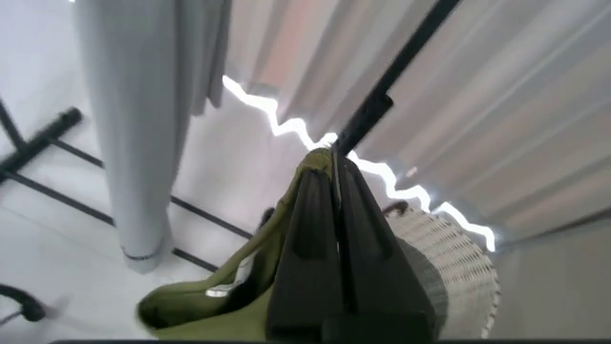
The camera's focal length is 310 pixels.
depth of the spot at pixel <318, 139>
1.30m.
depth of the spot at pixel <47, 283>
0.76m.
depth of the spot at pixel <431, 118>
1.13m.
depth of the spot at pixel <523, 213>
1.28m.
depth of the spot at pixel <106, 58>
0.27m.
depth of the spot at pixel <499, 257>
1.26m.
